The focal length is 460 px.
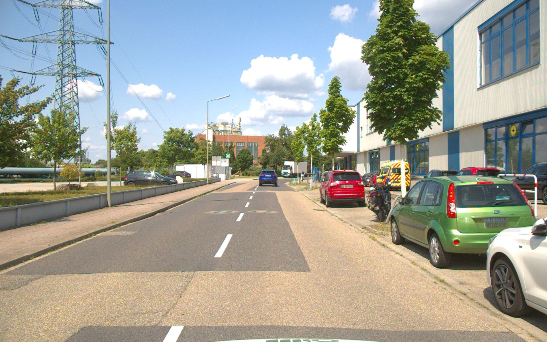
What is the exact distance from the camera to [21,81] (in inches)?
595

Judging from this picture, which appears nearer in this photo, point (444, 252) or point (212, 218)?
point (444, 252)

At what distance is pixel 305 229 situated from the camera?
12902 mm

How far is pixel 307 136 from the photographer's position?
39.3 m

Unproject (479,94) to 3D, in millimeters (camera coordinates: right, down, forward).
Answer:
(11428, -3988, 26030)

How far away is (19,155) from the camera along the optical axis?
16.9 m

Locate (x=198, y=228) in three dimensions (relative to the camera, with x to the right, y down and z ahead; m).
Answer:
(-2.19, 1.59, 12.70)

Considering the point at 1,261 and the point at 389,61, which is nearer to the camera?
the point at 1,261

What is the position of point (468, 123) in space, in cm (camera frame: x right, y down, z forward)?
(1140, -256, 2752)

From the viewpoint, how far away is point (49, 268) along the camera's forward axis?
767 cm

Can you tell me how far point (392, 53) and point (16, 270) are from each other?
9.53m

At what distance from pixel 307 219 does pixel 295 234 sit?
13.2 ft

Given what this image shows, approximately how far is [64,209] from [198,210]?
5.64 meters

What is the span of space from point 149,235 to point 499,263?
27.5 feet

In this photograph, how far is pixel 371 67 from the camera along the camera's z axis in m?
12.9

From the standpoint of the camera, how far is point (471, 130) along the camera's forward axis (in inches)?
1100

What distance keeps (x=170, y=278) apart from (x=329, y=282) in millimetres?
2303

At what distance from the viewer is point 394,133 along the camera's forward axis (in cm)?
1231

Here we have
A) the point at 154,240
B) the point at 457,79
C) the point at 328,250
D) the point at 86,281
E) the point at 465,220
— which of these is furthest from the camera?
the point at 457,79

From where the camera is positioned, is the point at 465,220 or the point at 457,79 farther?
the point at 457,79

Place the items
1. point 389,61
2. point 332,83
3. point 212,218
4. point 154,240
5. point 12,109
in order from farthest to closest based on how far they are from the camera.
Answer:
point 332,83, point 12,109, point 212,218, point 389,61, point 154,240

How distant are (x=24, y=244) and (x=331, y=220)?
31.9 feet

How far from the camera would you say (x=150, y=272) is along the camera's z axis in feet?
23.4
